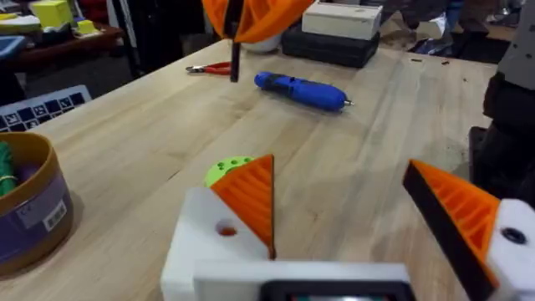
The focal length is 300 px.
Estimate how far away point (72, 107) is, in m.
1.436
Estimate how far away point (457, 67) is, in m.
0.771
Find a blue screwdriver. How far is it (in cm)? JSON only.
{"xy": [320, 95], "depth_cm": 57.8}
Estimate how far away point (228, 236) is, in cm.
13.9
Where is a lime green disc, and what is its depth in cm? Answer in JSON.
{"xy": [220, 165], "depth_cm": 43.3}
